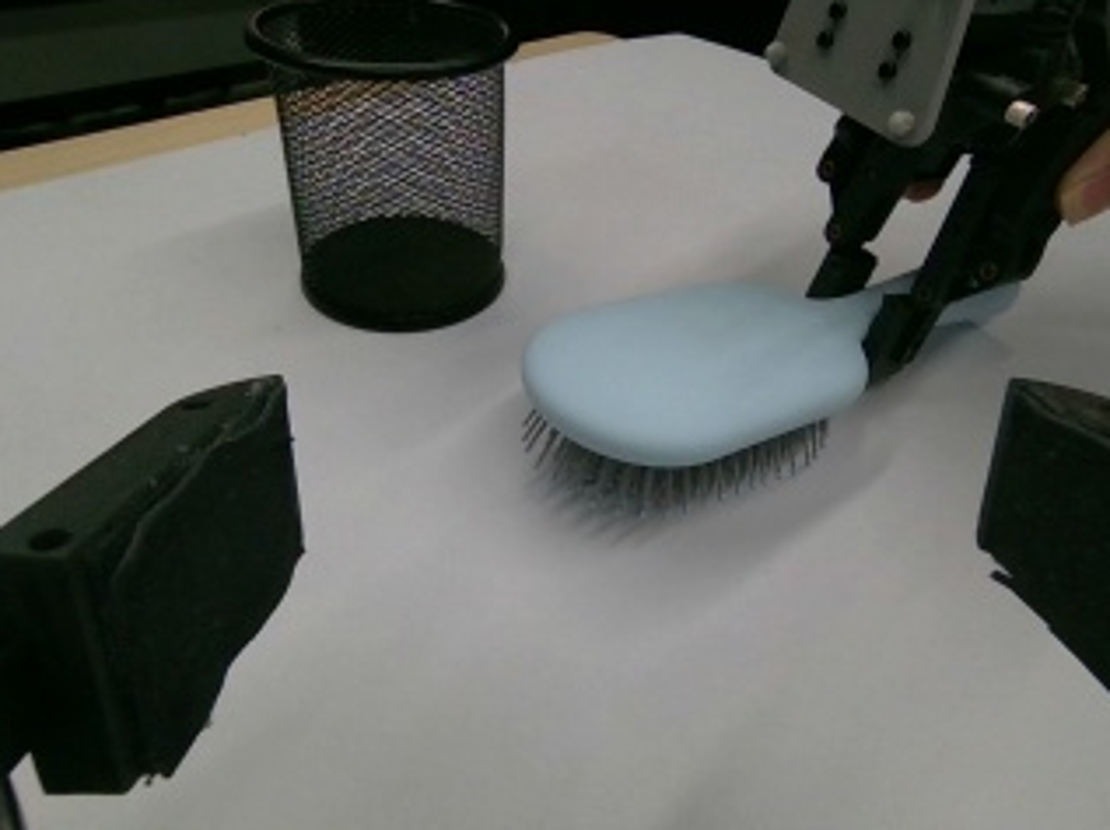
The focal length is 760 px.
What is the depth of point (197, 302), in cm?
29.6
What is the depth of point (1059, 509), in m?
0.08
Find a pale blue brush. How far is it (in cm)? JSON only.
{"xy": [691, 365], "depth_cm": 22.7}
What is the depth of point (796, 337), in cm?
24.8
